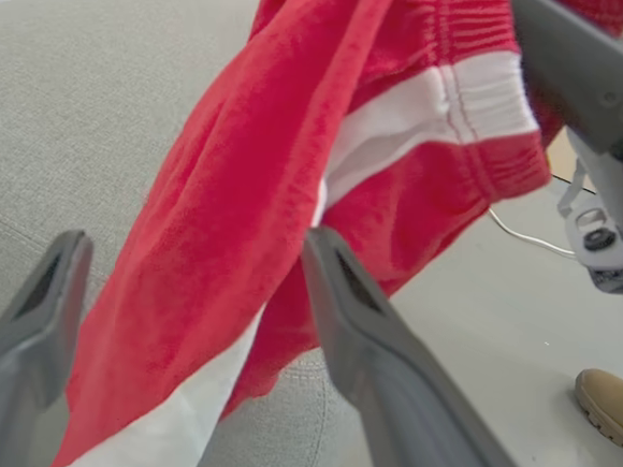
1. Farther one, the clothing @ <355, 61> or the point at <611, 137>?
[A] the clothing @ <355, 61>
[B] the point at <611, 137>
B
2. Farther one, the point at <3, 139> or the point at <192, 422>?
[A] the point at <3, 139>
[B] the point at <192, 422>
A
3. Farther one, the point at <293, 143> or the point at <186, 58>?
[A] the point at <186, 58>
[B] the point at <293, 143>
A
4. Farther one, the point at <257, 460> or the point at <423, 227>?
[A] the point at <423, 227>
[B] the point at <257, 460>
B
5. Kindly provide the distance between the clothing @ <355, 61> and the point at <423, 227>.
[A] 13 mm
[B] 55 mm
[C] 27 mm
B
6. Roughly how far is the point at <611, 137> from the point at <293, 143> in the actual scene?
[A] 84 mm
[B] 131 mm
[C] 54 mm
A
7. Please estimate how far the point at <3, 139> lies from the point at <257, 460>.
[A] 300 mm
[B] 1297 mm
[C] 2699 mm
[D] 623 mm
A
